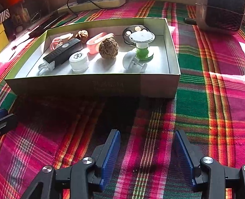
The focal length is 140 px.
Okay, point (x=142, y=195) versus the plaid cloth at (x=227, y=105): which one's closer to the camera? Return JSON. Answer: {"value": "point (x=142, y=195)"}
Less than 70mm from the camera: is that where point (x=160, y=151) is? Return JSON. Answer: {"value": false}
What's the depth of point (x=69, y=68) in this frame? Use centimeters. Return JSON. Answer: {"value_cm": 20.3}
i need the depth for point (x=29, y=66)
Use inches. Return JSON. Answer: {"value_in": 8.5}
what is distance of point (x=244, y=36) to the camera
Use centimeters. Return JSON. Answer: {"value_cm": 24.2}
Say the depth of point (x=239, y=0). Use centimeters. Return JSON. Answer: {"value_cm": 15.6}
